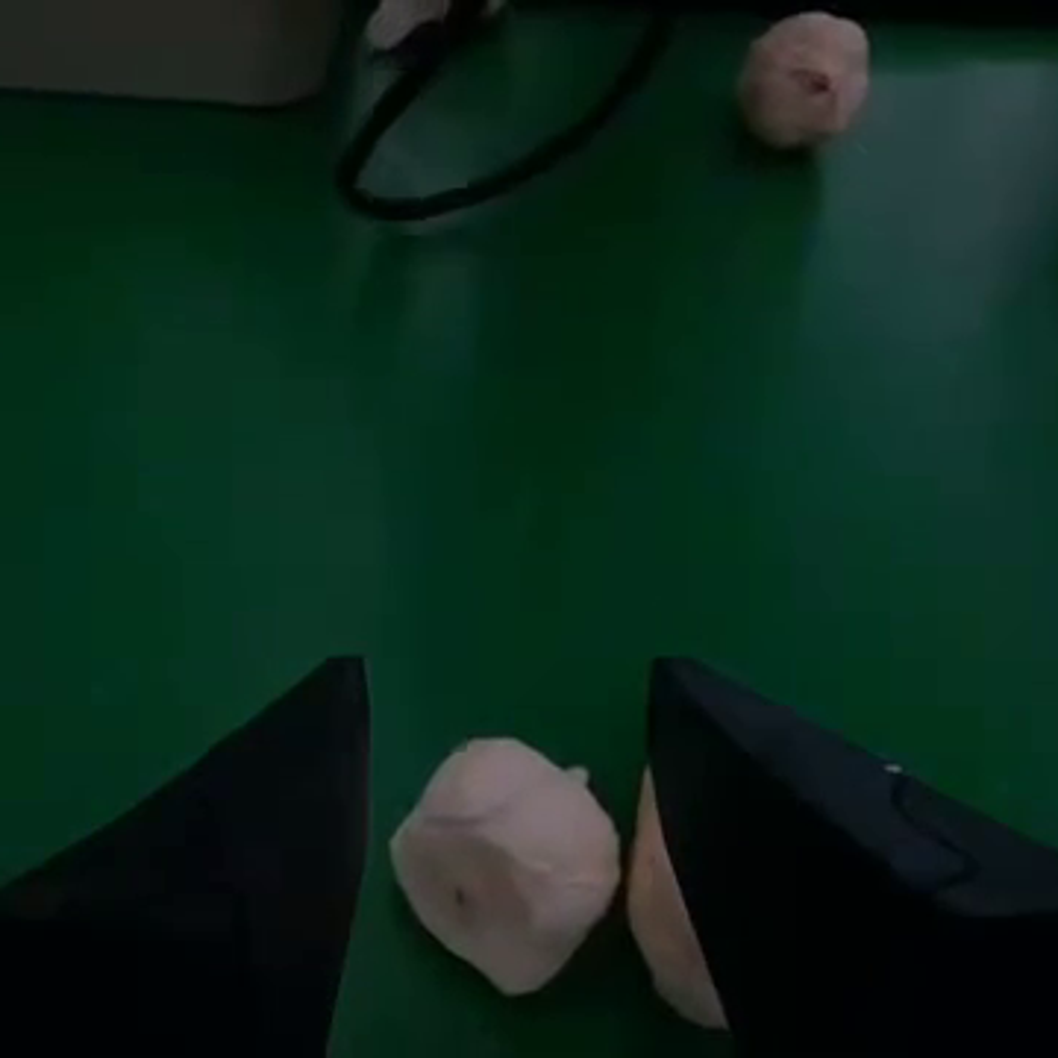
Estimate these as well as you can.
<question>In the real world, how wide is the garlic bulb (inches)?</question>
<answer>1.2 inches</answer>
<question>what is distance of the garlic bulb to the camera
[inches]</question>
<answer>5.5 inches</answer>
